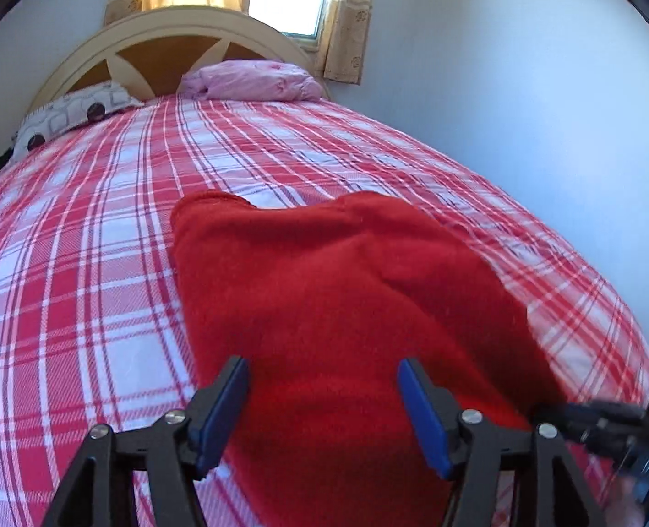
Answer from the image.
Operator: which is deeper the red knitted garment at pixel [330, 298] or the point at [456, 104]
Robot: The point at [456, 104].
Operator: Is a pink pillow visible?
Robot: Yes.
